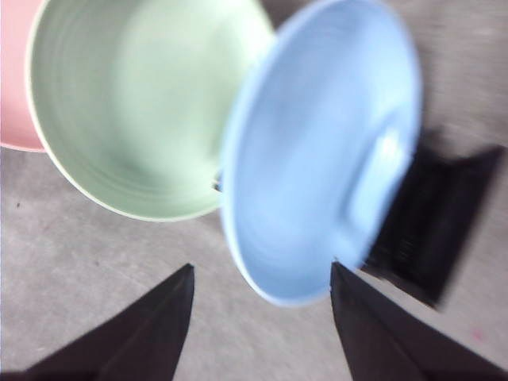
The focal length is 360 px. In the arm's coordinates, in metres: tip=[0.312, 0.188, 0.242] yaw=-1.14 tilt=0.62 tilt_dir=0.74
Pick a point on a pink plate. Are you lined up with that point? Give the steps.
Pink plate: at (18, 134)
Going straight down, the gripper lands at: (300, 272)
Error right in the picture ≈ -0.226 m
Error up in the picture ≈ 0.107 m
Picture right, in the arm's axes = (cos(yaw), sin(yaw)) = (cos(-1.14), sin(-1.14)) = (0.418, -0.909)
Picture up, in the arm's axes = (-sin(yaw), cos(yaw)) = (0.909, 0.418)
Move = error right × picture right + error up × picture up = -0.226 × (0.418, -0.909) + 0.107 × (0.909, 0.418) = (0.003, 0.250) m
New position = tip + move = (0.312, 0.188) + (0.003, 0.250) = (0.315, 0.438) m
Distance to move = √(0.003² + 0.250²) = 0.250 m
Lined up (within 0.02 m)? 0.250 ≥ 0.02, so no
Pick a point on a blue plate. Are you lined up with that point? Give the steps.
Blue plate: at (323, 132)
Going straight down, the gripper lands at: (300, 272)
Error right in the picture ≈ 0.019 m
Error up in the picture ≈ 0.096 m
Picture right, in the arm's axes = (cos(yaw), sin(yaw)) = (cos(-1.14), sin(-1.14)) = (0.418, -0.909)
Picture up, in the arm's axes = (-sin(yaw), cos(yaw)) = (0.909, 0.418)
Move = error right × picture right + error up × picture up = 0.019 × (0.418, -0.909) + 0.096 × (0.909, 0.418) = (0.095, 0.023) m
New position = tip + move = (0.312, 0.188) + (0.095, 0.023) = (0.407, 0.211) m
Distance to move = √(0.095² + 0.023²) = 0.098 m
Lined up (within 0.02 m)? 0.098 ≥ 0.02, so no
